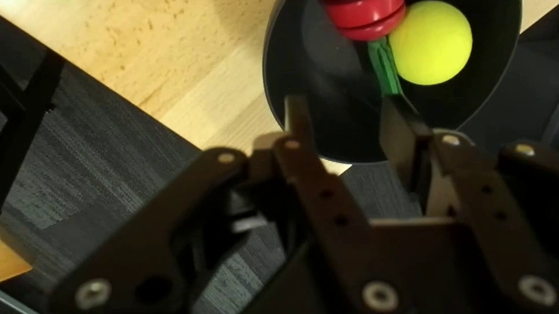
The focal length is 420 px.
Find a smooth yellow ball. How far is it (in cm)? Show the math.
Location: (432, 37)
Opposite edges: (420, 1), (443, 81)
Span in the image = sqrt((443 - 420)^2 + (81 - 1)^2) = 83 px
Physical span ≈ 6.1 cm
Depth = focal length * physical span / span in the image = 420 * 6.1 / 83 = 30.9 cm
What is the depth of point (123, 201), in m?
1.380
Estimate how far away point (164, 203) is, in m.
0.099
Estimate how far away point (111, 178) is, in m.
1.329
